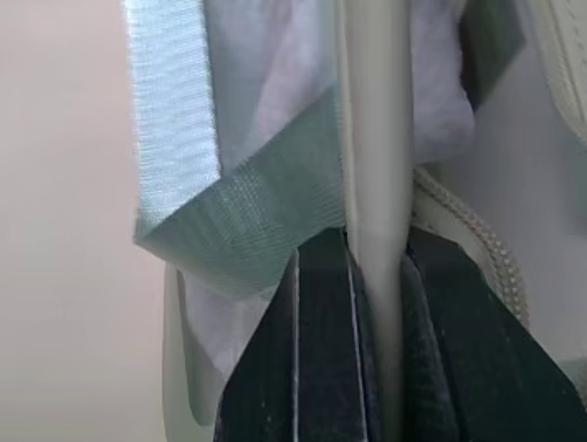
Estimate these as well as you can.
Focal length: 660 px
### Determine whether the point at 333,277 is positioned at a distance of less than 5 centimetres from the camera. Reply YES or NO.
NO

### In terms of distance to the camera, which is greater: the point at 470,277 or the point at 199,63?
the point at 199,63

### how far apart the point at 311,409 and the point at 470,277
about 2.5 centimetres

